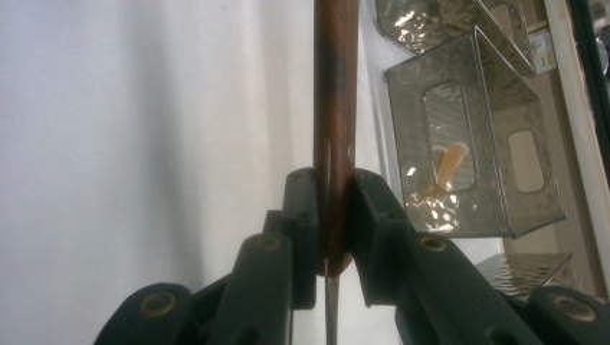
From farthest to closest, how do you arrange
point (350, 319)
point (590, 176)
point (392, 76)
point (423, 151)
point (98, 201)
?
point (590, 176) → point (392, 76) → point (423, 151) → point (350, 319) → point (98, 201)

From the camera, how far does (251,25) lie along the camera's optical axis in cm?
17.7

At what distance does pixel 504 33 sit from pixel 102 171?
1.134 feet

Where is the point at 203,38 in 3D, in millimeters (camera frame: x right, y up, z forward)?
(-50, 66, 153)

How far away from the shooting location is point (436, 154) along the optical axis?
0.238m

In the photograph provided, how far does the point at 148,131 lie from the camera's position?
0.420ft

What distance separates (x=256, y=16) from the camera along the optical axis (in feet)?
0.593

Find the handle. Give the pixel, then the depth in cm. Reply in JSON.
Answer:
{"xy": [335, 86], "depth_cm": 8.3}

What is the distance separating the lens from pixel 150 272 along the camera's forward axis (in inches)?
4.73

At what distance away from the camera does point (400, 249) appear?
0.239ft

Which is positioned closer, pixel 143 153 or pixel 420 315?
pixel 420 315

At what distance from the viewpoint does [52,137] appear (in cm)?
10.6

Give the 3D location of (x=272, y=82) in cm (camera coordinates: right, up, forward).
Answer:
(-1.8, 5.2, 18.1)

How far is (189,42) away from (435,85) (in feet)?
0.596

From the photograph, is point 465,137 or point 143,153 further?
point 465,137

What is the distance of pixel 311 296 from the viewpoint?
0.250 feet

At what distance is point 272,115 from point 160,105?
0.202 feet

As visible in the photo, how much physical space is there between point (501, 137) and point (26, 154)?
492 mm
